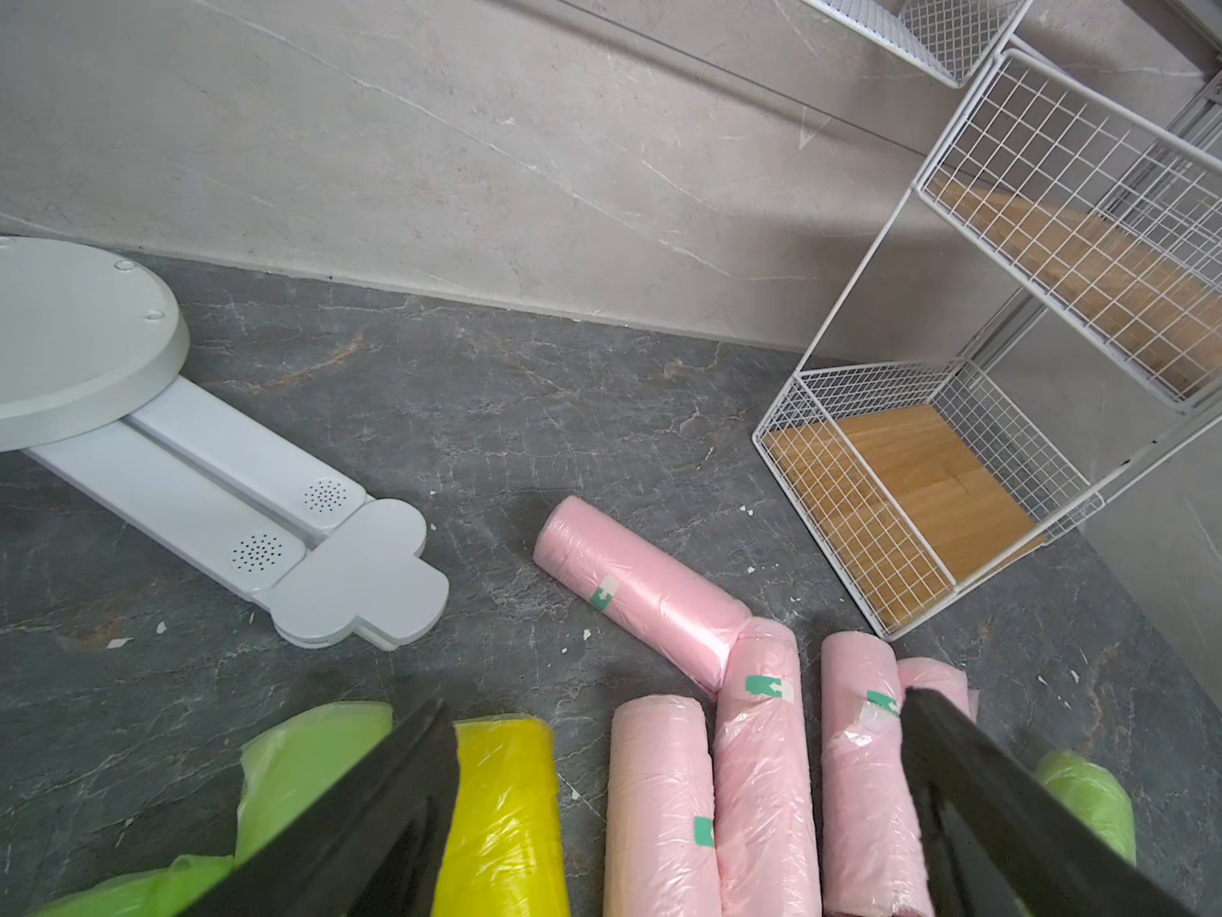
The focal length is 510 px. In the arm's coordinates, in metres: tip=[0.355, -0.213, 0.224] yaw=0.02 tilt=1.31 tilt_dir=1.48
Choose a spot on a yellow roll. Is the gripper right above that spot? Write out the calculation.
Yellow roll: at (502, 876)
Going straight down, the gripper lands at: (532, 881)
Gap right in the image ≈ -0.012 m
Gap up in the image ≈ 0.000 m
Image right, in the arm's axes = (cos(yaw), sin(yaw)) = (cos(0.02), sin(0.02)) = (1.000, 0.020)
Image up, in the arm's axes = (-sin(yaw), cos(yaw)) = (-0.020, 1.000)
Move = gap right × image right + gap up × image up = -0.012 × (1.000, 0.020) + 0.000 × (-0.020, 1.000) = (-0.012, 0.000) m
New position = tip + move = (0.355, -0.213) + (-0.012, 0.000) = (0.343, -0.213) m
Length of the move = √((-0.012)² + 0.000²) = 0.012 m
Lined up (within 0.02 m)? 0.012 < 0.02, so yes
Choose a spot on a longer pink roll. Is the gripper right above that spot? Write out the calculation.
Longer pink roll: at (635, 584)
Going straight down, the gripper lands at: (532, 881)
Gap right in the image ≈ 0.033 m
Gap up in the image ≈ 0.129 m
Image right, in the arm's axes = (cos(yaw), sin(yaw)) = (cos(0.02), sin(0.02)) = (1.000, 0.020)
Image up, in the arm's axes = (-sin(yaw), cos(yaw)) = (-0.020, 1.000)
Move = gap right × image right + gap up × image up = 0.033 × (1.000, 0.020) + 0.129 × (-0.020, 1.000) = (0.030, 0.130) m
New position = tip + move = (0.355, -0.213) + (0.030, 0.130) = (0.385, -0.083) m
Length of the move = √(0.030² + 0.130²) = 0.133 m
Lined up (within 0.02 m)? 0.133 ≥ 0.02, so no
